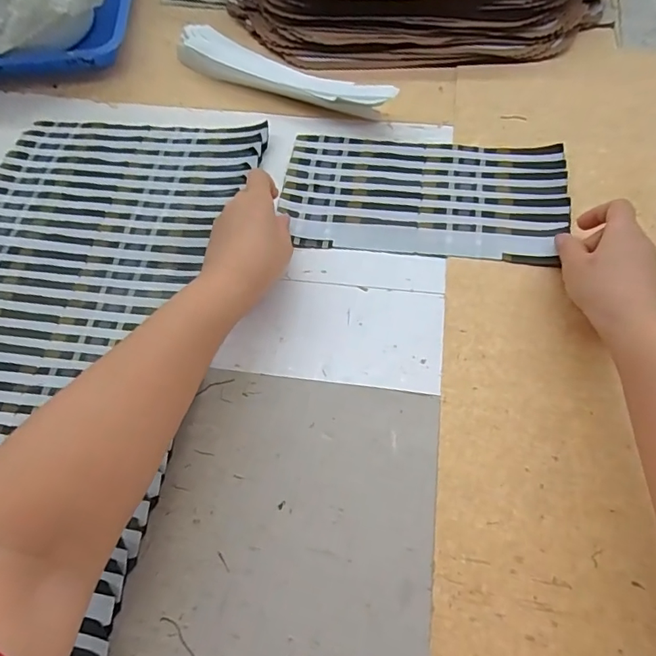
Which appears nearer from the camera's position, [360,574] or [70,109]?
[360,574]

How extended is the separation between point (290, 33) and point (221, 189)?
0.221m

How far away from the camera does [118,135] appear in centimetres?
52.0

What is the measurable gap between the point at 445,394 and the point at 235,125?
1.143ft

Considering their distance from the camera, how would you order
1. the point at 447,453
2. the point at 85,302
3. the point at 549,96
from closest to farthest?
1. the point at 447,453
2. the point at 85,302
3. the point at 549,96

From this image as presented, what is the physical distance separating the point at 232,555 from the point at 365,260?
10.15 inches

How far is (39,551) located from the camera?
0.737 feet

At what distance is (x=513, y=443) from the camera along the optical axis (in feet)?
1.168

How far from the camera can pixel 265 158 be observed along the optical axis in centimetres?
48.5

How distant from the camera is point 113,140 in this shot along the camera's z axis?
51.6 centimetres

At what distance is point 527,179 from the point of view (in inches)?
18.14

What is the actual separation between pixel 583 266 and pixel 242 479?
29.4 centimetres

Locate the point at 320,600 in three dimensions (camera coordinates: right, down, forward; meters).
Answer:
(-0.005, 0.175, 0.314)

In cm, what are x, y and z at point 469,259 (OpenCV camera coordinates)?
(12.4, -5.9, 42.6)

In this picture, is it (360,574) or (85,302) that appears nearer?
(360,574)

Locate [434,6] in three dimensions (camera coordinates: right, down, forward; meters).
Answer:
(0.113, -0.340, 0.515)

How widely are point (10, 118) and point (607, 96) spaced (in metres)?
0.627

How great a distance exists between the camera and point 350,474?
354 millimetres

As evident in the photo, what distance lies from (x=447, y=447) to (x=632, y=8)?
562 mm

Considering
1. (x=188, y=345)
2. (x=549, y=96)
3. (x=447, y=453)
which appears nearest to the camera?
(x=188, y=345)

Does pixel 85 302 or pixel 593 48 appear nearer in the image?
pixel 85 302

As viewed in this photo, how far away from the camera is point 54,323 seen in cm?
41.4

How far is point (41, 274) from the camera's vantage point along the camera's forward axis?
0.438 m
